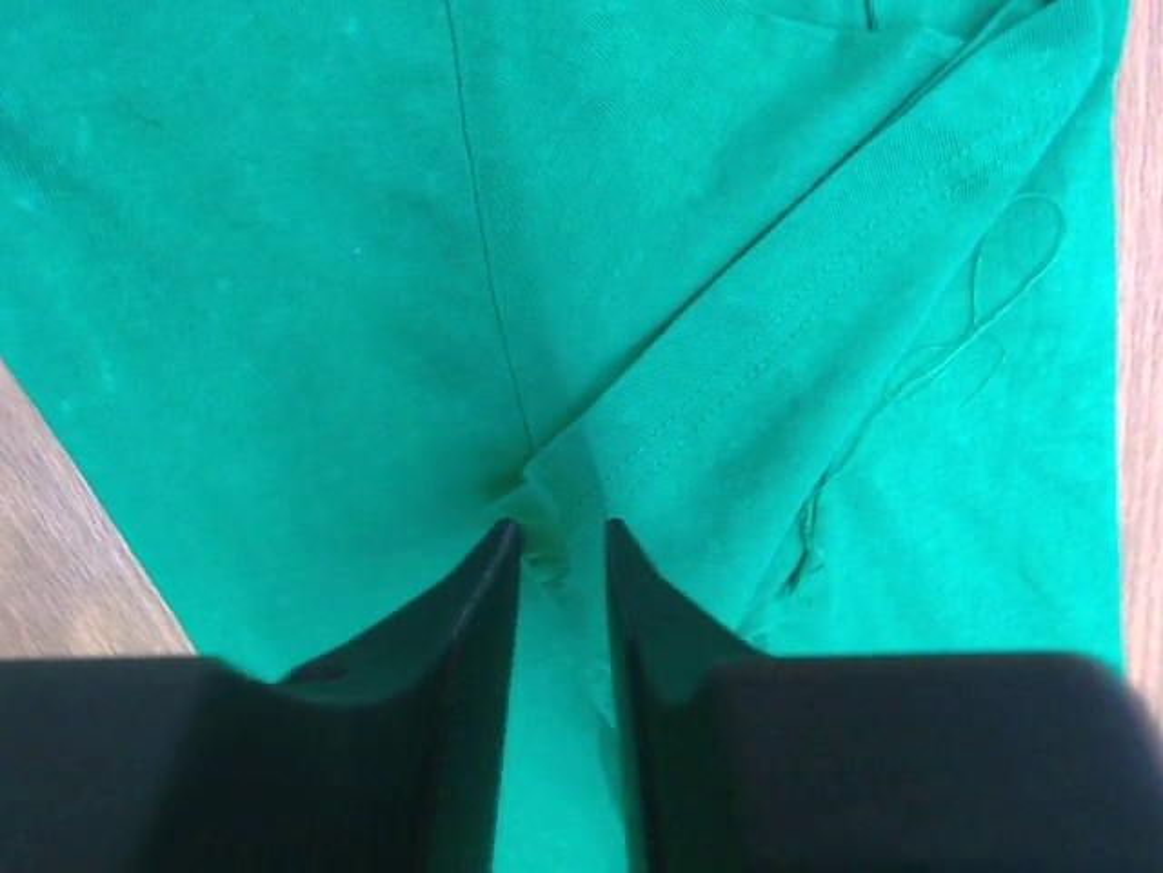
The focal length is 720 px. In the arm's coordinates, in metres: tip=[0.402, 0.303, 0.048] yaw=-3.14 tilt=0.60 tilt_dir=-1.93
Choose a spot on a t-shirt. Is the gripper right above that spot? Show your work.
T-shirt: pixel (273, 273)
Spot straight below the gripper: (546, 506)
Gap right in the picture ≈ -0.052 m
Gap up in the picture ≈ 0.053 m
Picture right, in the arm's axes = (cos(yaw), sin(yaw)) = (cos(-3.14), sin(-3.14)) = (-1.000, -0.002)
Picture up, in the arm's axes = (-sin(yaw), cos(yaw)) = (0.002, -1.000)
Move = gap right × picture right + gap up × picture up = -0.052 × (-1.000, -0.002) + 0.053 × (0.002, -1.000) = (0.052, -0.053) m
New position = tip + move = (0.402, 0.303) + (0.052, -0.053) = (0.454, 0.250) m
Distance to move = √(0.052² + (-0.053)²) = 0.074 m
Lined up (within 0.02 m)? 0.074 ≥ 0.02, so no
